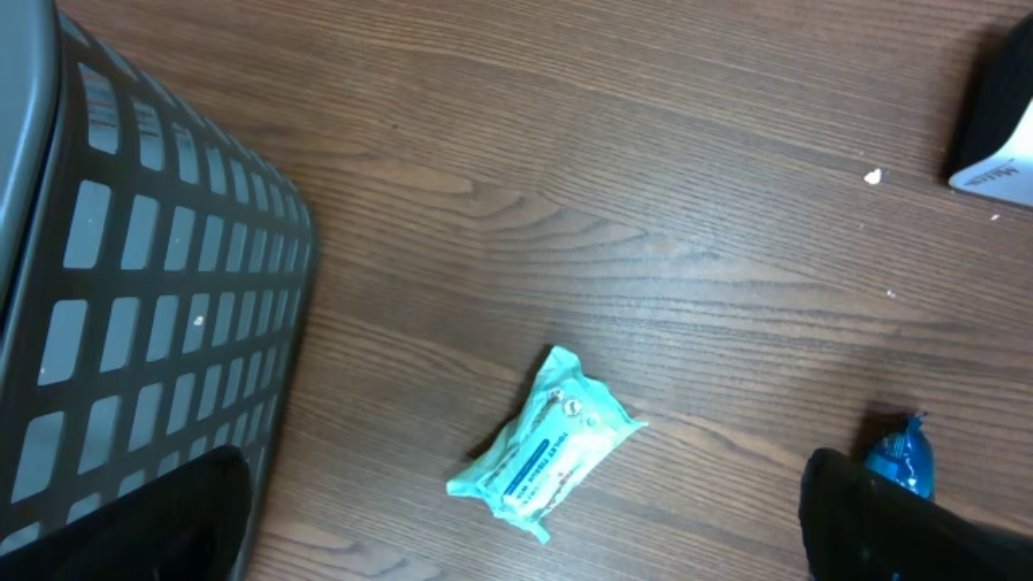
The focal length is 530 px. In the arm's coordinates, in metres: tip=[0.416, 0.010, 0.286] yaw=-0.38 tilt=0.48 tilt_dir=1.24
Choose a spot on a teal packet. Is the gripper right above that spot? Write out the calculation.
Teal packet: pixel (572, 426)
Where the gripper would land: (526, 345)
Gap right in the picture ~ 0.032 m
Gap up in the picture ~ -0.052 m
Picture right, in the arm's axes = (cos(yaw), sin(yaw)) = (cos(-0.38), sin(-0.38)) = (0.929, -0.371)
Picture up, in the arm's axes = (-sin(yaw), cos(yaw)) = (0.371, 0.929)
Move = gap right * picture right + gap up * picture up = 0.032 * (0.929, -0.371) + (-0.052) * (0.371, 0.929) = (0.010, -0.060) m
Target = tip + move = (0.416, 0.010) + (0.010, -0.060) = (0.426, -0.050) m
Distance to move = sqrt(0.010**2 + (-0.060)**2) = 0.061 m
Lined up (within 0.02 m)? 0.061 >= 0.02, so no
